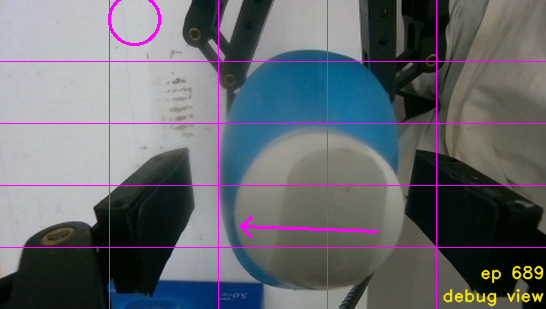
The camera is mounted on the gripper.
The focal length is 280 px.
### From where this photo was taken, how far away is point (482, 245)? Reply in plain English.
Close to 8.4 centimetres.

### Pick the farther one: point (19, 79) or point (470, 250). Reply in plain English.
Farther: point (19, 79)

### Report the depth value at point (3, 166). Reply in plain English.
Depth: 36.0 centimetres.

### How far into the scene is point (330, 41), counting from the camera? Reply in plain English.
I'd say 33.1 centimetres.

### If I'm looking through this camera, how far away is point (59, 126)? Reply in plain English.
Roughly 35.1 centimetres.

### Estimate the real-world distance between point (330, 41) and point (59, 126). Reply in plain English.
About 35.3 centimetres apart.

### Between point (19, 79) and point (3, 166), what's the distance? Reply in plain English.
About 11.6 centimetres.

